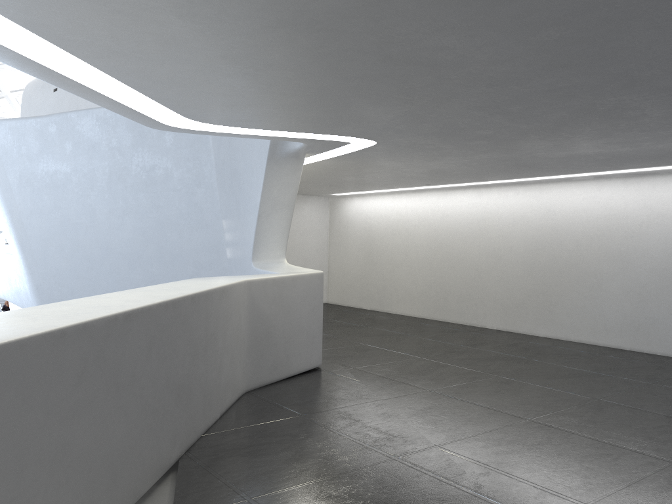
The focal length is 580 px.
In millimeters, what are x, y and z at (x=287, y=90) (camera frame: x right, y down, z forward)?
(-499, -1668, 6026)

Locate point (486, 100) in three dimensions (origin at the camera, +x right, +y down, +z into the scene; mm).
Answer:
(1705, -1720, 6589)

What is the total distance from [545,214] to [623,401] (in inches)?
263

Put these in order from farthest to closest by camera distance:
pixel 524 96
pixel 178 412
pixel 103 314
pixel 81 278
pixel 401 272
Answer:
pixel 401 272, pixel 81 278, pixel 524 96, pixel 178 412, pixel 103 314

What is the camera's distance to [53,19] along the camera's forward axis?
4024 millimetres

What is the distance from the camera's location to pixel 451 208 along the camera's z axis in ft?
54.7

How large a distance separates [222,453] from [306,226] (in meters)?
14.6

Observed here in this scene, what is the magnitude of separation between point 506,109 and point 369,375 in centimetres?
500

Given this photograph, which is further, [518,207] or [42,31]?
[518,207]

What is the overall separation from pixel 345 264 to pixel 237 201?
816 cm

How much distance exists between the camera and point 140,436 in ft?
16.5

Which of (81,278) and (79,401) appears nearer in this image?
(79,401)

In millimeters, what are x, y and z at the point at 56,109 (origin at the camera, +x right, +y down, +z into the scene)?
(-14842, -7534, 30860)

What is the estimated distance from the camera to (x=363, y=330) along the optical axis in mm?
14849

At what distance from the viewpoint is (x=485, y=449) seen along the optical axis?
21.1 feet

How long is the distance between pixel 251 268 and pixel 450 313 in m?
6.86

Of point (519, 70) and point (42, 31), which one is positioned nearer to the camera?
point (42, 31)

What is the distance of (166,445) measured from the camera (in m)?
5.63

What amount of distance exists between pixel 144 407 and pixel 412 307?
13.4 meters

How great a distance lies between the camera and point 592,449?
6511 millimetres

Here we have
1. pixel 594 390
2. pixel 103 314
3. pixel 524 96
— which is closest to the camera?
pixel 103 314

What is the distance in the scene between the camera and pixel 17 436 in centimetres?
337

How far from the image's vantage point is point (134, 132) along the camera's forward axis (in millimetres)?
15337
